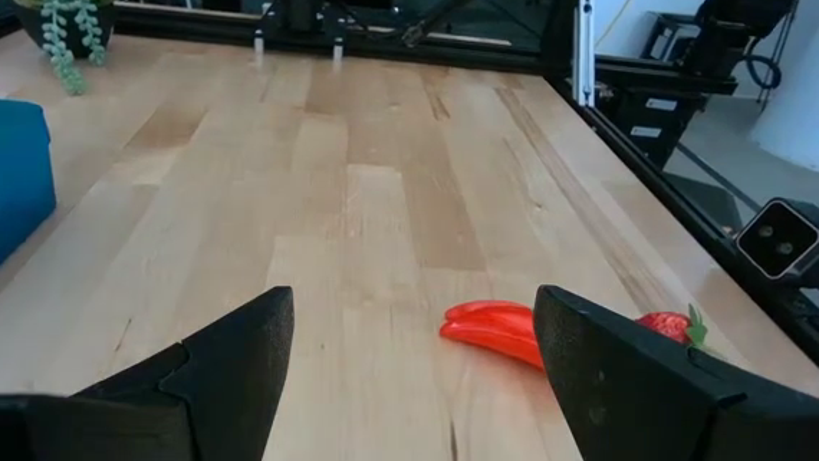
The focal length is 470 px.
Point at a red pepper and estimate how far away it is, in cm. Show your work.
Location: (489, 325)
Edge pixels: (491, 348), (507, 302)
Size in the image = sqrt((507 - 491)^2 + (348 - 302)^2) = 49 px
True size ≈ 2.6 cm
Distance from the camera = focal length * true size / size in the image = 470 * 2.6 / 49 = 24.9 cm
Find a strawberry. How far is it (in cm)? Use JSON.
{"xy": [680, 326], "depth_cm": 23.6}
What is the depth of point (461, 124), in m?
0.491
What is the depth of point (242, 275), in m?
0.277
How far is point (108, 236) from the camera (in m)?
0.291
